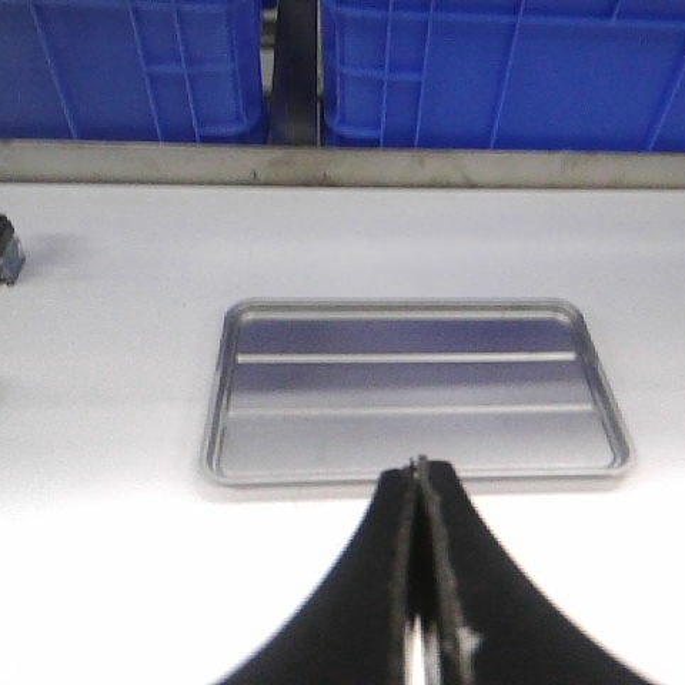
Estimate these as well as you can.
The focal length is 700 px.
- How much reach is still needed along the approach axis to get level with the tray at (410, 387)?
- Roughly 28.8 cm.
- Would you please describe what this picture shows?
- A silver rectangular tray lies on a white surface in front of a dark gripper, with blue plastic crates in the background and part of a small dark object at the left edge.
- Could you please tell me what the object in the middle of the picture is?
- It is a shallow, rectangular metal tray.
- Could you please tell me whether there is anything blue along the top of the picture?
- Yes, there is something blue along the top.
